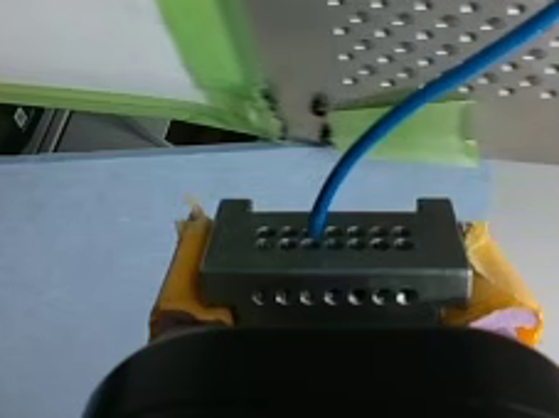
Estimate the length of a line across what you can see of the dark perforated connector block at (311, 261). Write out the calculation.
Actual span: about 4.0 cm
Opposite edges: (203, 261), (466, 261)
Span in the image = 466 - 203 = 263 px
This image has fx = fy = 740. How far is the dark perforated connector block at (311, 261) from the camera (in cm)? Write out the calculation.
Depth = focal length * actual span / span in the image = 740 * 4.0 / 263 = 11.3 cm
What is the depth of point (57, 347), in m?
0.662
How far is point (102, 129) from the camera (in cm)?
104.6
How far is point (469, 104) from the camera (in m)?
0.390
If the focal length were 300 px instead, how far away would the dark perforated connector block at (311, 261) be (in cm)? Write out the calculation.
Depth = focal length * actual span / span in the image = 300 * 4.0 / 263 = 4.6 cm
